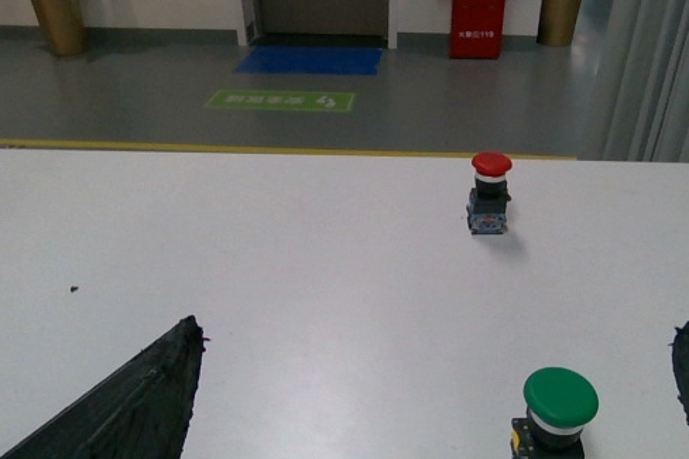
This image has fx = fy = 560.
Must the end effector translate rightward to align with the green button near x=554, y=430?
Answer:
yep
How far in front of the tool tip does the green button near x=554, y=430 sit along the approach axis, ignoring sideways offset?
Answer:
11.4 cm
